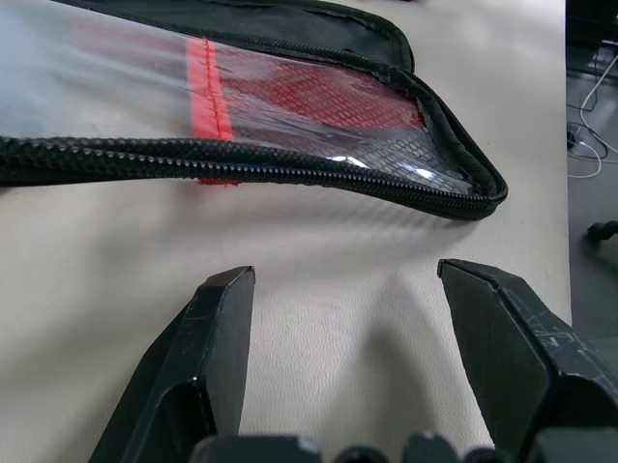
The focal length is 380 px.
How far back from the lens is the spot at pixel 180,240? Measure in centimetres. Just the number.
12.3

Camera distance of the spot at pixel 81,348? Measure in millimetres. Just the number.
98

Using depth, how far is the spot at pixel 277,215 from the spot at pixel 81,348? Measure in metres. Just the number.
0.070

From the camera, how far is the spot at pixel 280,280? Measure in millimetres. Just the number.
119

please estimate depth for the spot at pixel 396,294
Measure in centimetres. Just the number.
12.1

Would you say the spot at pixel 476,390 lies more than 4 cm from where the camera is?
Yes.

